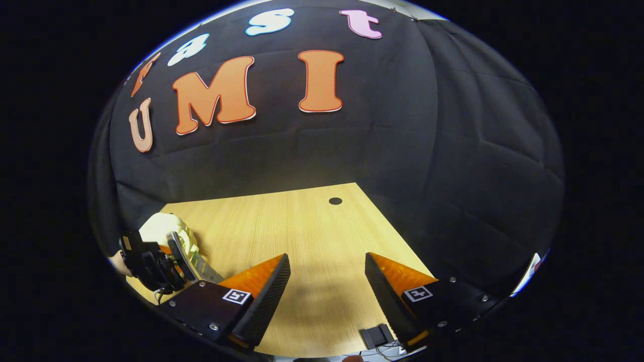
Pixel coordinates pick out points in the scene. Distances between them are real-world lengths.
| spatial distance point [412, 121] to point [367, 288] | 69 cm |
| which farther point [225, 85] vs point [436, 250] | Point [436, 250] |
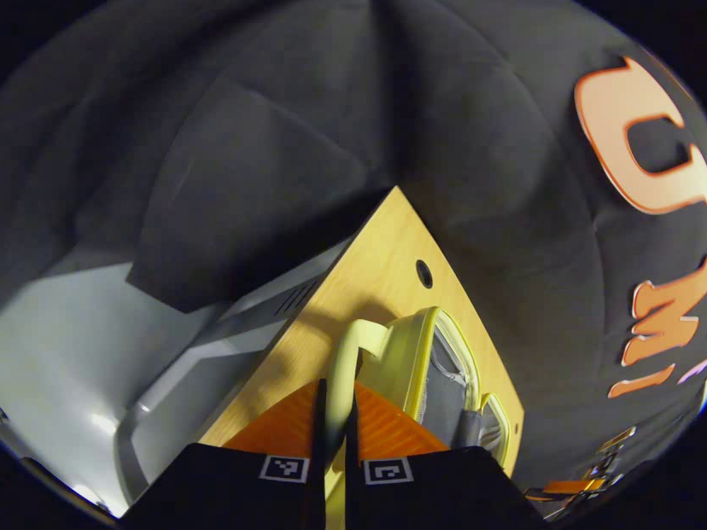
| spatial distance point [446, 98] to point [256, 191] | 44 cm |
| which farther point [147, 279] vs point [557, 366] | Point [147, 279] |
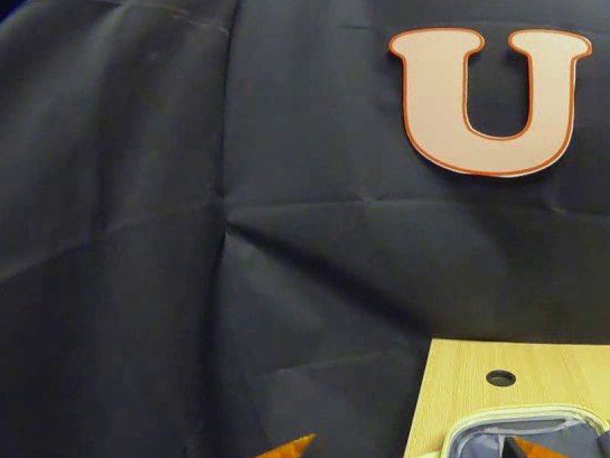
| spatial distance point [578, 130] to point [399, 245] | 41 cm |
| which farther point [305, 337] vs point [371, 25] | Point [305, 337] |
